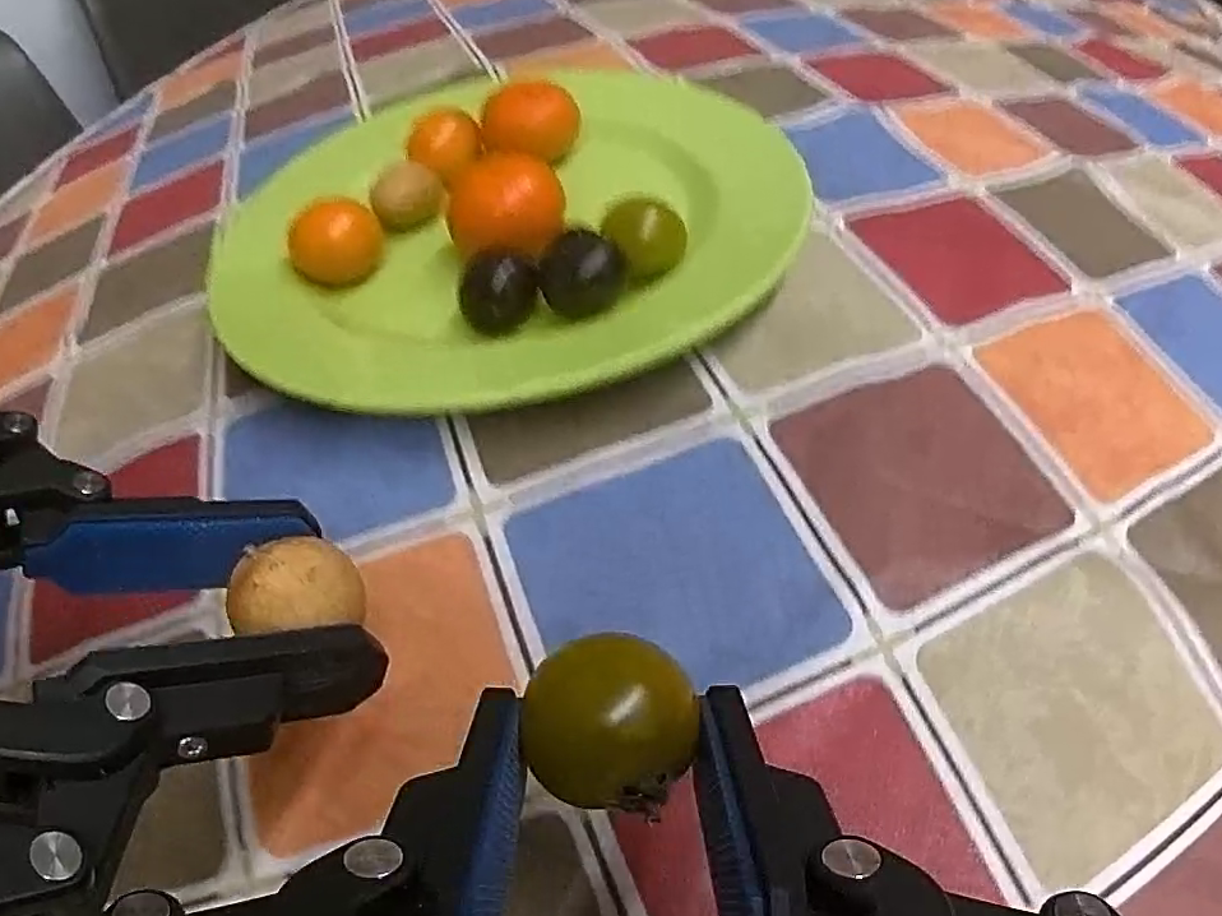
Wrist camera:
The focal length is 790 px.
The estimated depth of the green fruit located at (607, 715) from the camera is 10 centimetres.
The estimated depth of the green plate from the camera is 23 centimetres.
